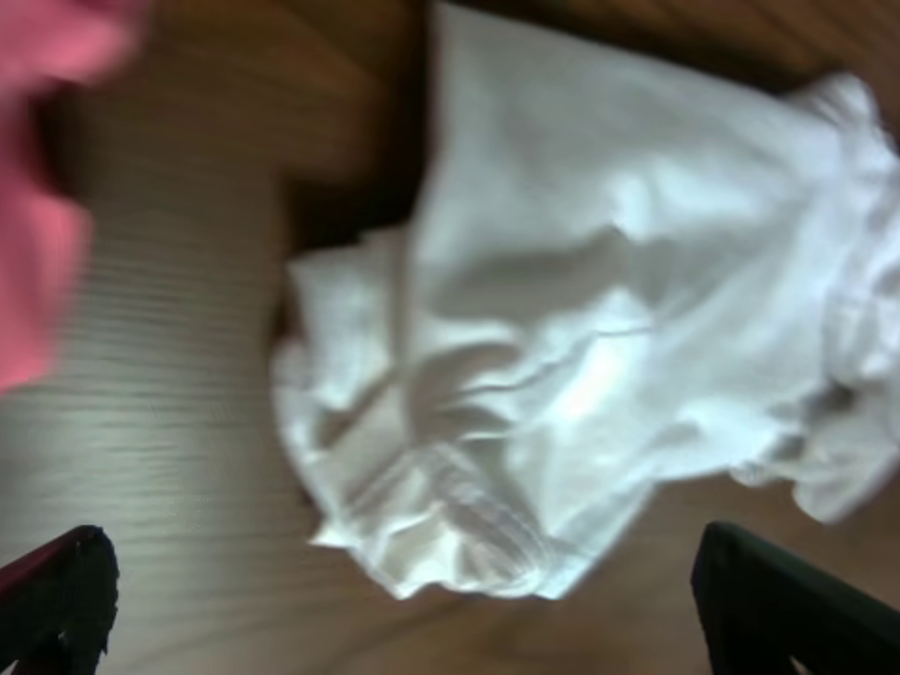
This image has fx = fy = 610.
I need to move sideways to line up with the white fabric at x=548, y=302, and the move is 43 mm right.
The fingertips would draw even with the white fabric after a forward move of 82 mm.
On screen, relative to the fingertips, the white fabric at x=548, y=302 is higher.
